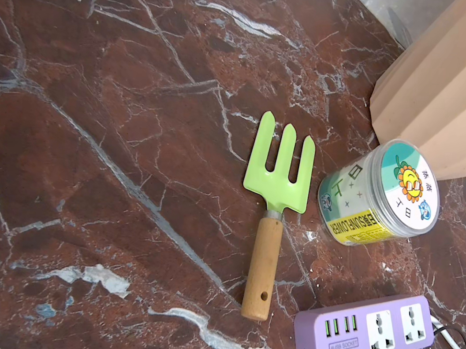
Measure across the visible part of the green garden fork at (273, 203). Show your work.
True size: about 18.4 cm
Opposite edges: (254, 319), (286, 125)
Apparent size = sqrt((286 - 254)^2 + (319 - 125)^2) = 197 px
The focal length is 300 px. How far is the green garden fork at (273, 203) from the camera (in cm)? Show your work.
Depth = focal length * true size / apparent size = 300 * 18.4 / 197 = 28.0 cm
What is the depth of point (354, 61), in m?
0.41
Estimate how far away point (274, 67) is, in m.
0.33
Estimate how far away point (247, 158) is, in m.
0.29
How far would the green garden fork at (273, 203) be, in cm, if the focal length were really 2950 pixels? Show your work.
Depth = focal length * true size / apparent size = 2950 * 18.4 / 197 = 275.5 cm
